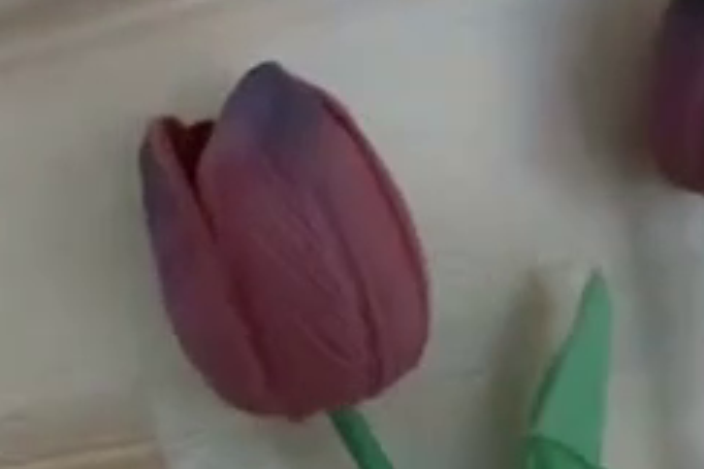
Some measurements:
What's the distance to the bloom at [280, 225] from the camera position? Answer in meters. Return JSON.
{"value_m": 0.116}
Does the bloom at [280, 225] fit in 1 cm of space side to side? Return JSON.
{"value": false}
